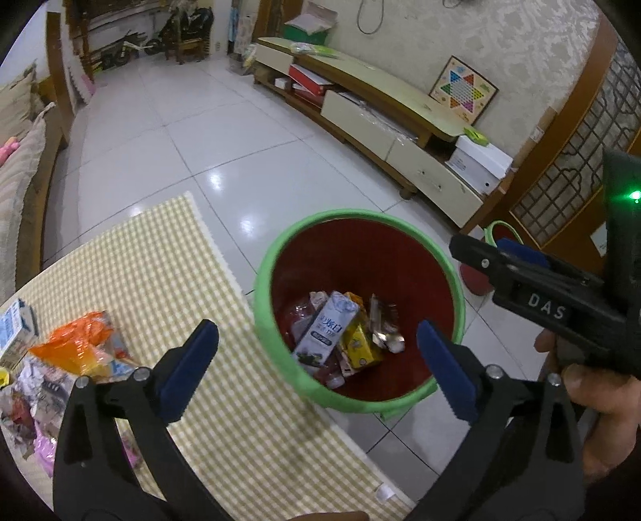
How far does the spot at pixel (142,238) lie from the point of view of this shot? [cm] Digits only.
25.6
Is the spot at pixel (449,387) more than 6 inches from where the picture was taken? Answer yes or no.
No.
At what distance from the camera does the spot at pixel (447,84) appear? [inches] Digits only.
37.3
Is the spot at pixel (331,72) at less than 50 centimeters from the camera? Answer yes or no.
No.
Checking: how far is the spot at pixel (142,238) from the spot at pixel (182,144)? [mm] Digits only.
1058
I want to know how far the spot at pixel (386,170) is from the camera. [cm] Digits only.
111.3
